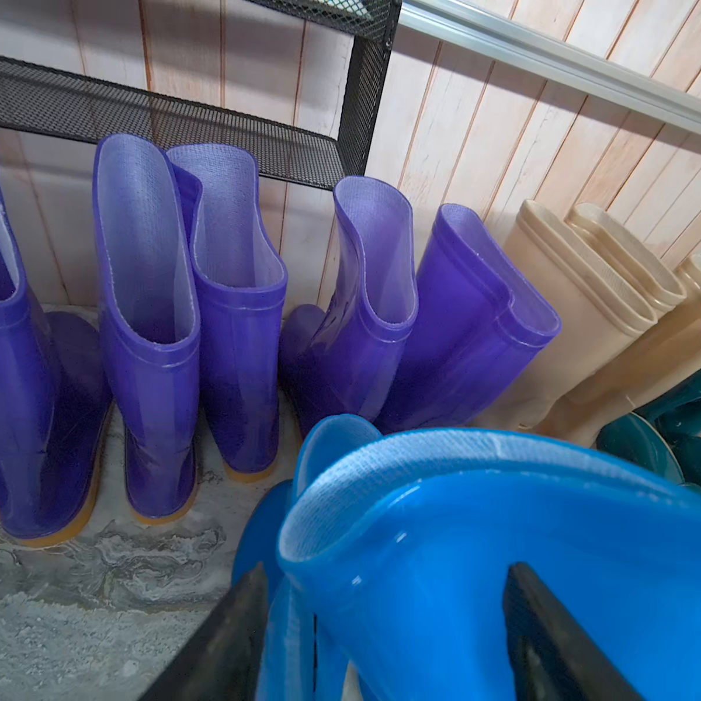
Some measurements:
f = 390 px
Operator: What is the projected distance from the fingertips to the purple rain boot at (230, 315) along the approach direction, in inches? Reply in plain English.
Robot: Projected onto the approach axis, the distance from the fingertips to the purple rain boot at (230, 315) comes to 5.5 in.
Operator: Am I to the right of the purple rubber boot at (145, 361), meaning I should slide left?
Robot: Yep
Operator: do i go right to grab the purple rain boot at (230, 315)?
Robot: Nope
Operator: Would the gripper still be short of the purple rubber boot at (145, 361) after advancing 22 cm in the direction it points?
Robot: Nope
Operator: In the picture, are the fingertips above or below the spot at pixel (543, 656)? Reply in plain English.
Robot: In the picture, the fingertips are above the spot at pixel (543, 656).
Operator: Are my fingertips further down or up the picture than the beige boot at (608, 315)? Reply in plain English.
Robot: In the picture, the fingertips appear further down.
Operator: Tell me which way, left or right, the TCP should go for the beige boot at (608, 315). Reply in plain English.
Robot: Compared with the jaws, the beige boot at (608, 315) is off to the right.
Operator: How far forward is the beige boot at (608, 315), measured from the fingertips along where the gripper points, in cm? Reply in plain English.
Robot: Ignoring sideways offset, the beige boot at (608, 315) is ahead of the fingertips along the gripper's axis by 24.5 cm.
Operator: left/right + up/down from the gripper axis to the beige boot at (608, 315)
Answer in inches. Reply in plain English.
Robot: The sideways and vertical offset from the gripper's axis to the beige boot at (608, 315) is 7.3 in to the right and 1.2 in down.
